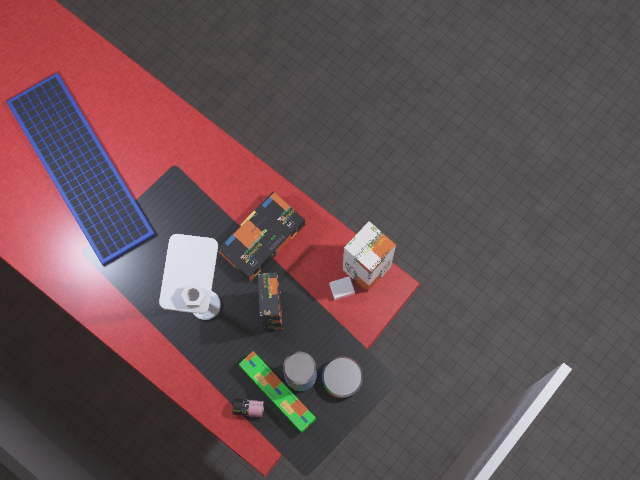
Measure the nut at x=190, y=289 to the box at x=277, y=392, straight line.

Roughly 1.2 feet in a straight line.

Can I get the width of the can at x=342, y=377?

Around 0.3 feet across.

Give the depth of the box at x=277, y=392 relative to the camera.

About 7.9 feet from the camera.

